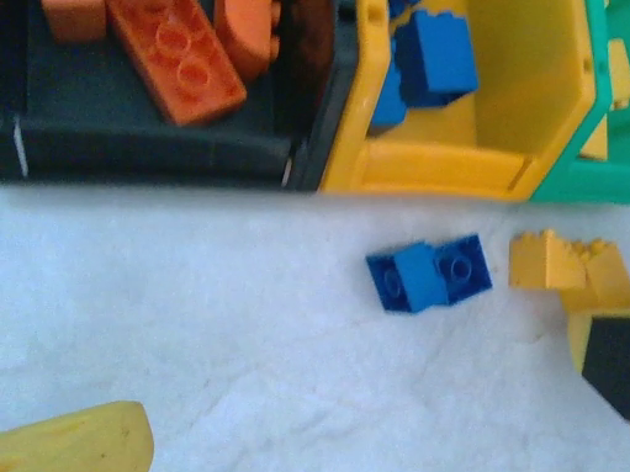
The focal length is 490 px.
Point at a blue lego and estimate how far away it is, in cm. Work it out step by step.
Position in the image: (434, 56)
Edges: (428, 13), (442, 106)
Apparent span = √((442 - 428)² + (106 - 13)²) = 94 px
Physical span ≈ 4.9 cm
Distance = focal length · physical span / apparent span = 490 · 4.9 / 94 = 25.5 cm
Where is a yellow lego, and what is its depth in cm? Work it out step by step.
Position in the image: (544, 260)
Edges: (511, 259), (580, 259)
Apparent span = 580 - 511 = 69 px
Physical span ≈ 3.9 cm
Distance = focal length · physical span / apparent span = 490 · 3.9 / 69 = 27.7 cm
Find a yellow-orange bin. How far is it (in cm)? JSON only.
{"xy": [522, 22], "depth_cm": 25.6}
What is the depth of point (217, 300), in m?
0.218
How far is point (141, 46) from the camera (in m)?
0.191
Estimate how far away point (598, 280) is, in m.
0.290
